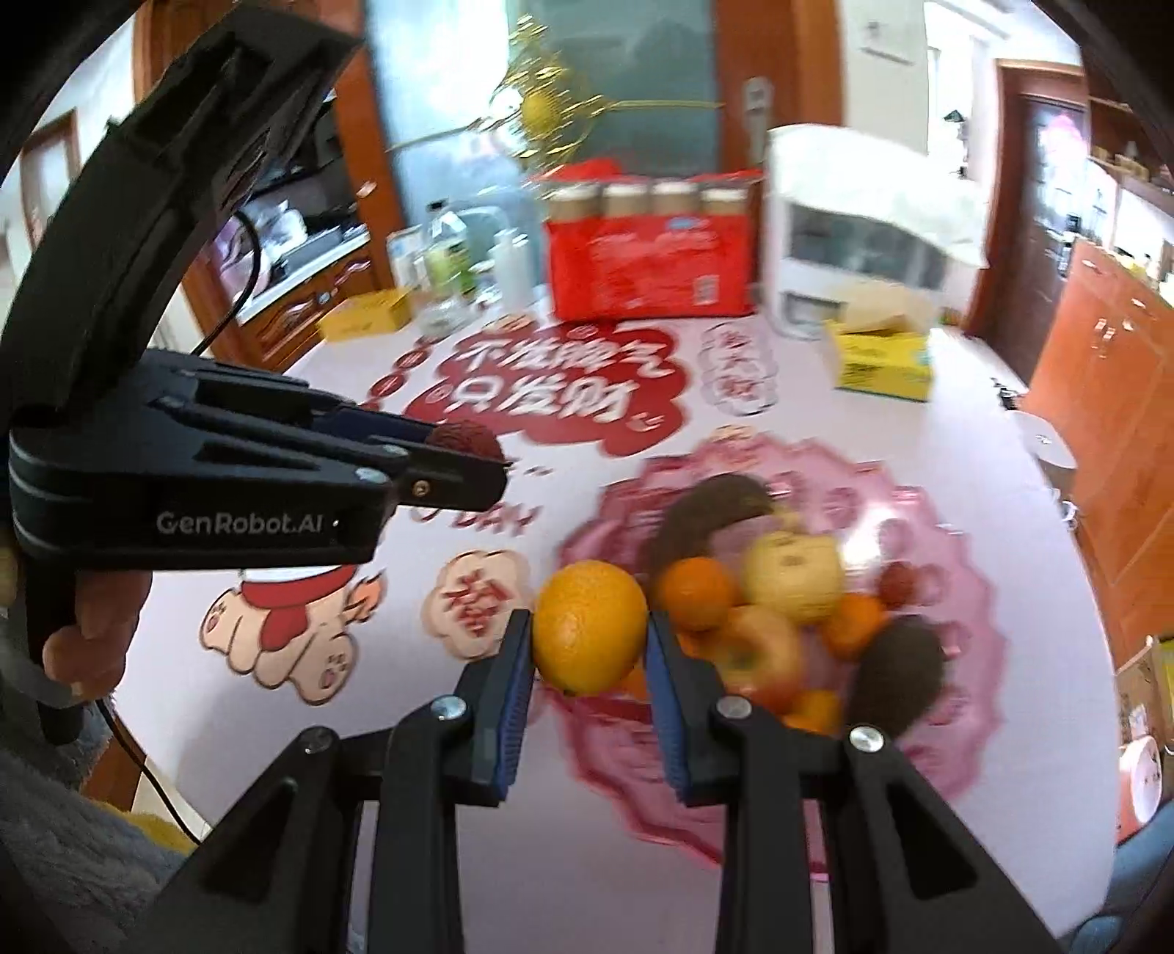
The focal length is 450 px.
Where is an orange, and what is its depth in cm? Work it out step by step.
Position in the image: (588, 610)
Edge pixels: (585, 694), (592, 561)
Span in the image = sqrt((592 - 585)^2 + (694 - 561)^2) = 133 px
Physical span: about 3.5 cm
Depth = focal length * physical span / span in the image = 450 * 3.5 / 133 = 11.8 cm
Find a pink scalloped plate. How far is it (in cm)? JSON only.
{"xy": [882, 521], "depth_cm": 26.3}
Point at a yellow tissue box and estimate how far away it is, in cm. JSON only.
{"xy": [878, 362], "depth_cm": 40.5}
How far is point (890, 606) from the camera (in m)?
0.230
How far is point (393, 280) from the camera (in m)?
0.751
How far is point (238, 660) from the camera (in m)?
0.281
